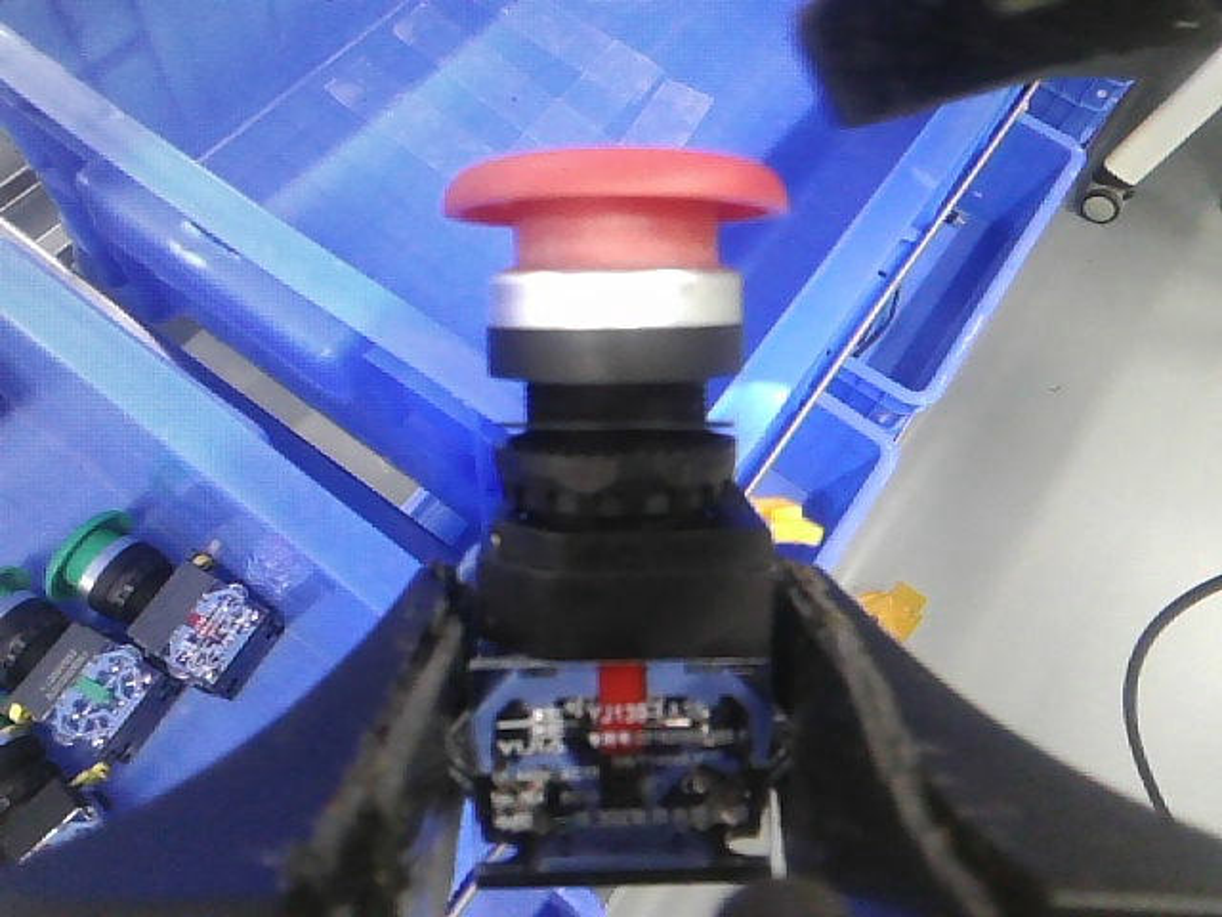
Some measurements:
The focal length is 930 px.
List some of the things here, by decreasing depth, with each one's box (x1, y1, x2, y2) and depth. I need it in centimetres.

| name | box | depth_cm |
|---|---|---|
| black caster wheel | [1079, 185, 1132, 225] | 162.7 |
| yellow plastic part | [859, 583, 928, 642] | 125.0 |
| blue plastic bin | [760, 395, 899, 567] | 99.1 |
| blue plastic bin | [0, 0, 1014, 520] | 46.5 |
| black part with green cap | [46, 512, 174, 625] | 34.5 |
| black part with green cap | [0, 567, 71, 692] | 33.3 |
| blue plastic bin | [0, 239, 418, 814] | 27.9 |

